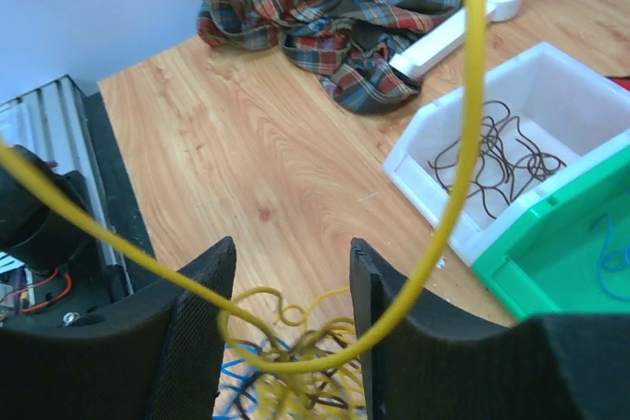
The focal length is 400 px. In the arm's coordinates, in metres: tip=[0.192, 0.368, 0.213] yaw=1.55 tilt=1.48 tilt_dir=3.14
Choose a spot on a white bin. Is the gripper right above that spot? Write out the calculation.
White bin: pixel (583, 117)
Going straight down, the gripper lands at: (339, 365)
Offset right in the picture ~ 0.230 m
Offset up in the picture ~ 0.190 m
Picture right, in the arm's axes = (cos(yaw), sin(yaw)) = (cos(1.55), sin(1.55)) = (0.021, 1.000)
Picture up, in the arm's axes = (-sin(yaw), cos(yaw)) = (-1.000, 0.021)
Move = offset right * picture right + offset up * picture up = 0.230 * (0.021, 1.000) + 0.190 * (-1.000, 0.021) = (-0.185, 0.234) m
New position = tip + move = (0.192, 0.368) + (-0.185, 0.234) = (0.007, 0.602) m
Distance to move = sqrt((-0.185)**2 + 0.234**2) = 0.298 m
Lined up (within 0.02 m)? 0.298 >= 0.02, so no
